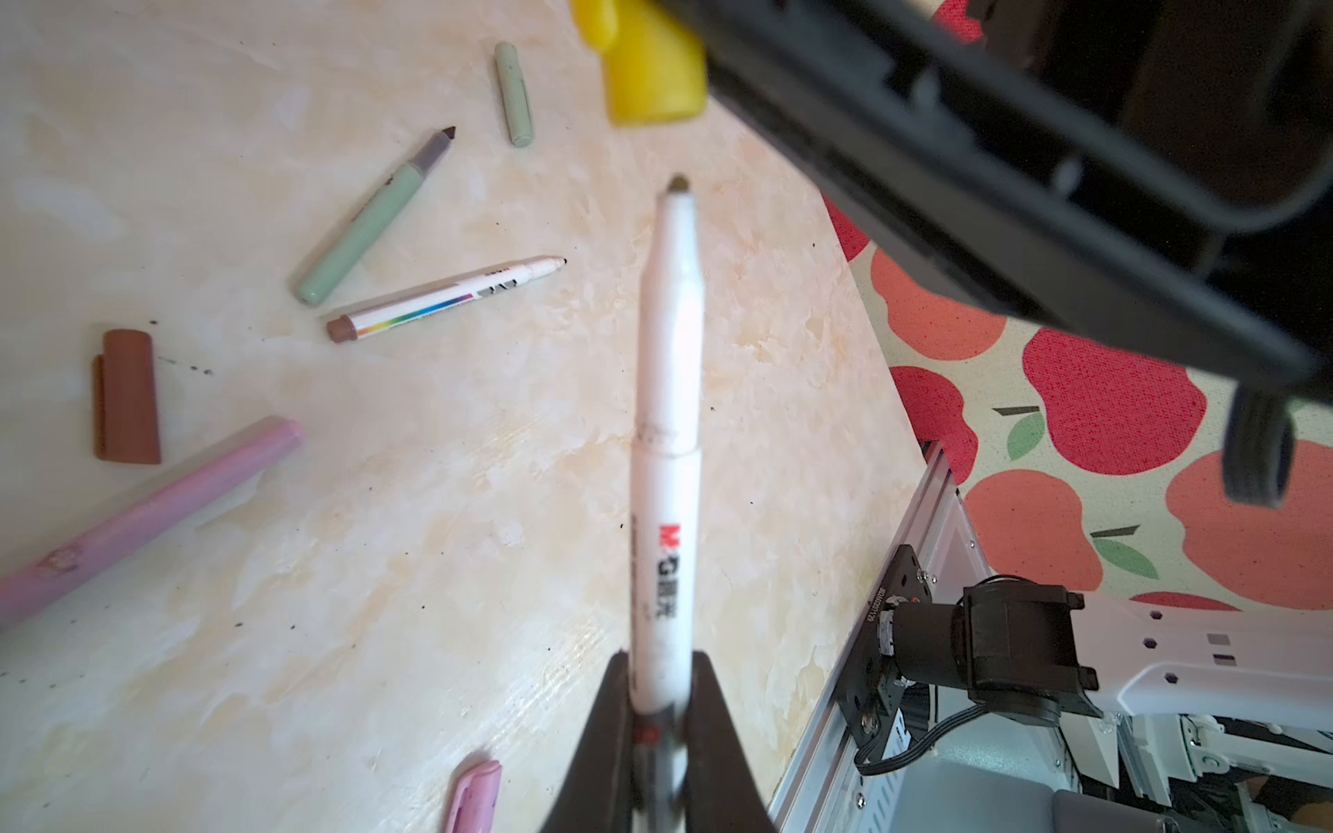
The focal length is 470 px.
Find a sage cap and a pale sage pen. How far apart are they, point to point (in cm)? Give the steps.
Sage cap: pixel (515, 95), depth ≈ 27.9 cm
Pale sage pen: pixel (366, 230), depth ≈ 20.9 cm
Offset in the image plane ≈ 11.0 cm
Depth offset = 27.9 − 20.9 = 7.0 cm
Total distance = √(offset in the image plane² + depth offset²) = √(11.0² + 7.0²) = 13.0 cm
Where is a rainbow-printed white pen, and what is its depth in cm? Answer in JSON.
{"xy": [446, 296], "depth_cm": 22.5}
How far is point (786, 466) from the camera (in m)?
0.397
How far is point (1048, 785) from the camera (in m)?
0.633
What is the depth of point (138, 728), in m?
0.142
